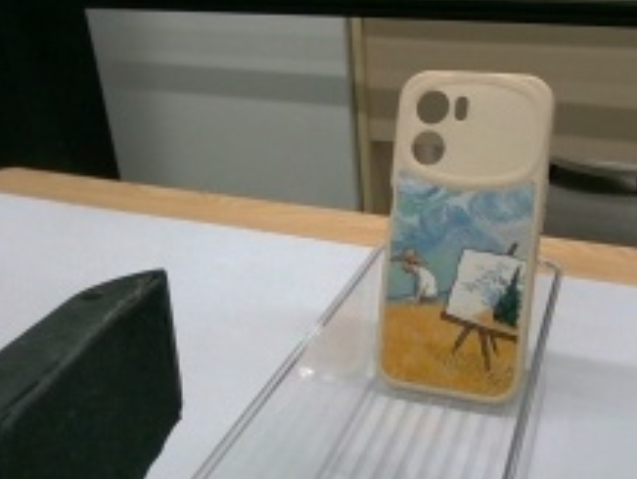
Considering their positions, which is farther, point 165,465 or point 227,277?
point 227,277

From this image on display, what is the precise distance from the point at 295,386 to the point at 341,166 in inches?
54.00

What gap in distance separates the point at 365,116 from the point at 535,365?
1.352 meters

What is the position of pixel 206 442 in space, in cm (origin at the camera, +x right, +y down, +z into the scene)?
(-5.5, 10.3, 33.2)

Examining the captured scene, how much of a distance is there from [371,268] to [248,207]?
0.215 m

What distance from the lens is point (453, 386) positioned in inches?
12.81

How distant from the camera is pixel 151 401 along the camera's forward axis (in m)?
0.088

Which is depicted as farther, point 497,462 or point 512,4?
point 512,4

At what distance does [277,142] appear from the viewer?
1.759 metres

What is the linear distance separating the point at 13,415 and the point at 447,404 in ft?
0.955

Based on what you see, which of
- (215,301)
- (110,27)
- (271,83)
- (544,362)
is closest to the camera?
(544,362)

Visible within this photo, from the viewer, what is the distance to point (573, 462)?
28.5 cm

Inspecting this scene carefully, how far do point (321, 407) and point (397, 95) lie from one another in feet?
4.327

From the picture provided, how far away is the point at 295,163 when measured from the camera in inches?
69.47

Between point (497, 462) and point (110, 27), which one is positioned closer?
point (497, 462)

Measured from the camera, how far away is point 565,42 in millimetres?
1321

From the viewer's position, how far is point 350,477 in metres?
0.295

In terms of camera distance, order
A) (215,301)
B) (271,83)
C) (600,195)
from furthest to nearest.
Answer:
(600,195)
(271,83)
(215,301)

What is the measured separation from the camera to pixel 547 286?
1.379ft

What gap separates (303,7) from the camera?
3.965ft

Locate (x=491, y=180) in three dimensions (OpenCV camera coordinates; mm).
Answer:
(88, -30, 313)

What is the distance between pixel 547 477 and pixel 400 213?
0.149 m

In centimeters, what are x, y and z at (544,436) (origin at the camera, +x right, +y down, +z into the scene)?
(11.2, 9.8, 30.3)
